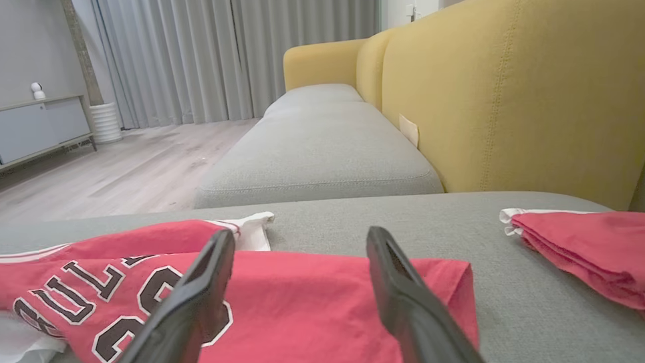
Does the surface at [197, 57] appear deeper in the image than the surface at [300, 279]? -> Yes
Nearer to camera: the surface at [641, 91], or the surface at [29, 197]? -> The surface at [641, 91] is nearer the lens.
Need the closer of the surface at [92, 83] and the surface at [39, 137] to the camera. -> The surface at [39, 137] is nearer.
